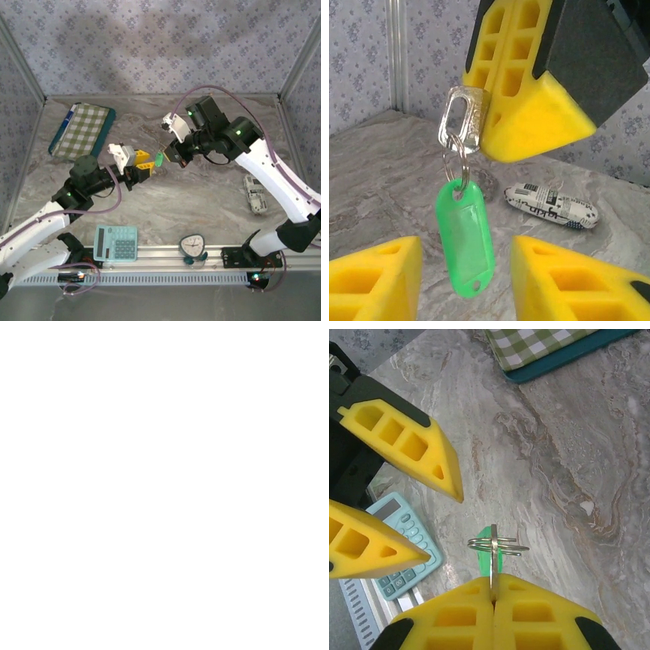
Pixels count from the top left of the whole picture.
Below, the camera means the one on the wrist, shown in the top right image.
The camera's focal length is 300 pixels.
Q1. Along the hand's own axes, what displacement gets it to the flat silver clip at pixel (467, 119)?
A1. 0.0 cm to the right, 3.3 cm up, 3.2 cm forward

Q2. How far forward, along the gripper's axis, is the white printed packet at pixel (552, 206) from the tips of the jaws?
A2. approximately 33.1 cm

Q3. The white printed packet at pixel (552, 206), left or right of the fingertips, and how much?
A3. 14.7 cm to the right

